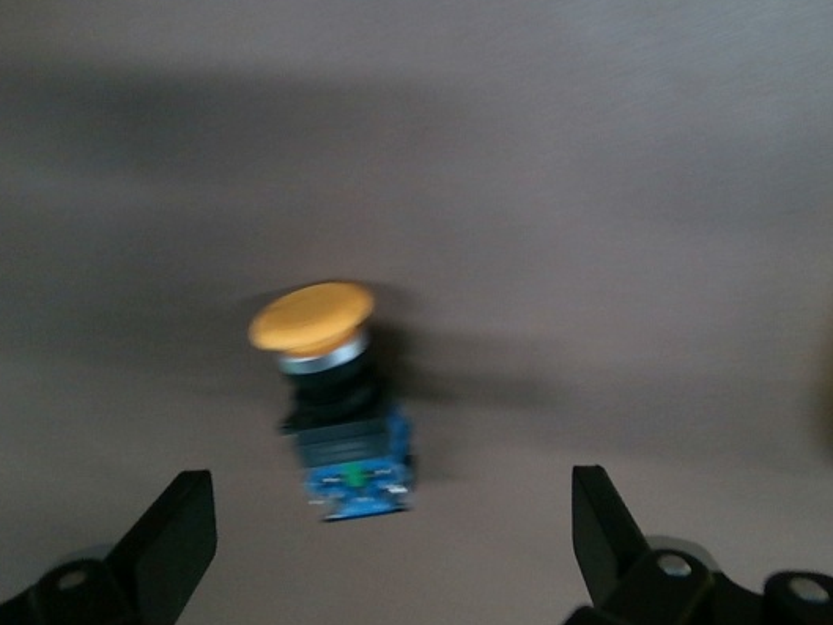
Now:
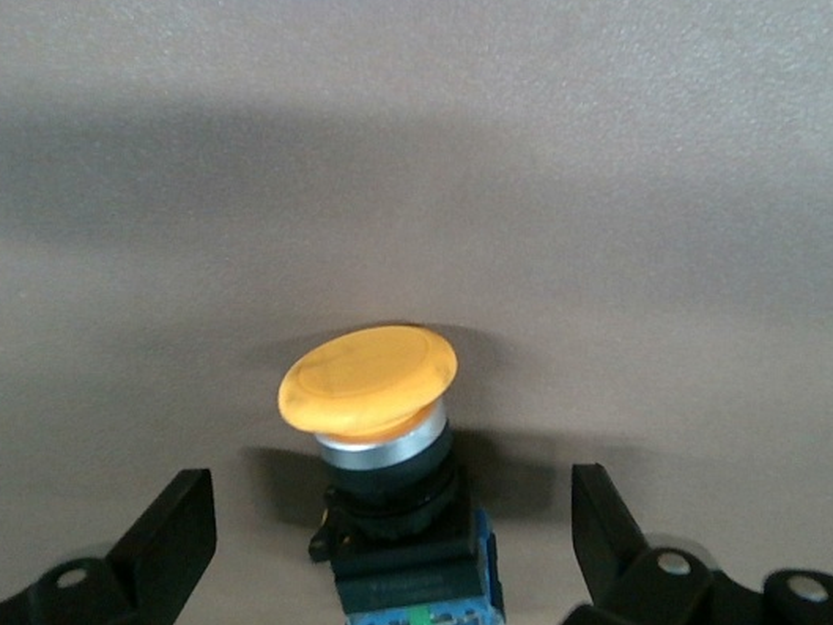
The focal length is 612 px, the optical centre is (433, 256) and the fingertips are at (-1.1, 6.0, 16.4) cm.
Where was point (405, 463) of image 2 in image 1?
[340, 367]
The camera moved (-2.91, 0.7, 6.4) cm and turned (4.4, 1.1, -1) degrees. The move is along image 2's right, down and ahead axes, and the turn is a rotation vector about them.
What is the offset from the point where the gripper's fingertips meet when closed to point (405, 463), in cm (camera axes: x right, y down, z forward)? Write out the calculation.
Same point in image 1: (340, 367)
Lens distortion: small
With the camera's turn undone = (340, 367) rotated by (-4.4, -1.1, 1) degrees = (324, 415)
Parallax in x = 324 - 405 = -81 px
Pixels from centre = 324 - 433 = -109 px
Depth = (focal length × move right - pixels from centre × move ahead) / parallax = (612 × (-2.91) - (-109) × 6.4) / (-81) = (-1780.92 - (-697.6)) / (-81) = -1083.32 / (-81) = 13.4 cm
Right of the camera = (x - centre x) × depth / focal length = (405 - 433) × 13.4 / 612 = -0.6 cm
Down from the camera = (y - centre y) × depth / focal length = (463 - 256) × 13.4 / 612 = 4.5 cm
From the fingertips = (right, down, depth) - fingertips = (-0.6, 4.5, 13.4) - (-1.1, 6.0, 16.4) = (0.5, -1.5, -3.0) cm
Between the fingers? maybe
